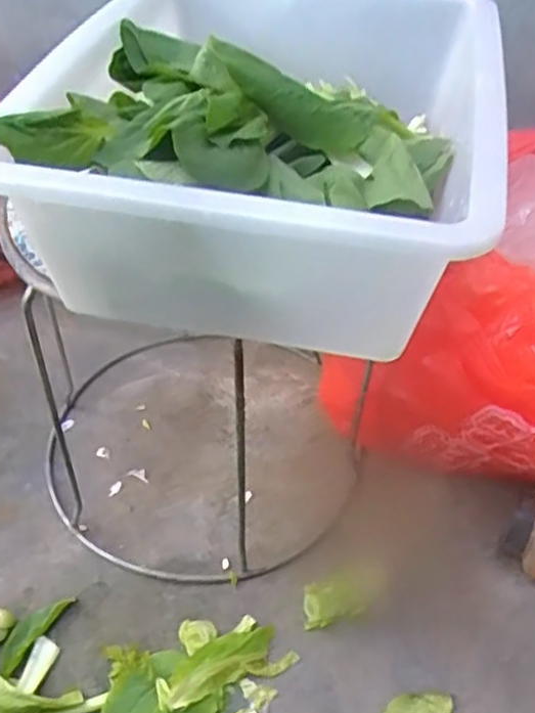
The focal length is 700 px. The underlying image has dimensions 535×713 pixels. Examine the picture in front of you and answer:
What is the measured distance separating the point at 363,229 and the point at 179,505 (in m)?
0.434

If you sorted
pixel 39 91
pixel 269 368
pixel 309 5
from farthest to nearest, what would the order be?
pixel 269 368, pixel 309 5, pixel 39 91

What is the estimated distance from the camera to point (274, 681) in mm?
578

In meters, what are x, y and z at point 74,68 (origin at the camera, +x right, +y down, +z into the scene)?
(-0.130, -0.193, 0.482)

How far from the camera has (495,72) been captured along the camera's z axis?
48.1cm

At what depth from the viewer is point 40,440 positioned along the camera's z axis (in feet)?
2.427

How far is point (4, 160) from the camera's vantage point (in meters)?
0.395

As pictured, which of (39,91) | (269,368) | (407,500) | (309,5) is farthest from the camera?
(269,368)

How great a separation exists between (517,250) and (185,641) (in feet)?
1.467

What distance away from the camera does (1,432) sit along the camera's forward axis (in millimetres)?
761

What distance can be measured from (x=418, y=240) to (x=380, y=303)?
0.048 metres

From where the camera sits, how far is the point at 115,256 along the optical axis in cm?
40.4

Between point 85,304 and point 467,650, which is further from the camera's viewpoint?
point 467,650

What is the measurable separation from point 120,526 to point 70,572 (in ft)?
0.215

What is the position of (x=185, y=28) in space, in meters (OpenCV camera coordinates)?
(-0.067, -0.267, 0.589)

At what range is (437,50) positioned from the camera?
629mm

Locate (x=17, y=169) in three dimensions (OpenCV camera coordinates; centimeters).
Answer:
(-13.6, -10.1, 38.7)

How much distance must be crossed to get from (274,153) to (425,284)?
162 mm

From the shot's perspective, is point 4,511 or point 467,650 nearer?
point 467,650

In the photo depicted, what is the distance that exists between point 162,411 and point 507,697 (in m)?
0.450

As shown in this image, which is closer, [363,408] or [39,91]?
[39,91]

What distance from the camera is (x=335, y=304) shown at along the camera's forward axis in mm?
406

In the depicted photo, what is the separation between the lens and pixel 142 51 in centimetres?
54.2
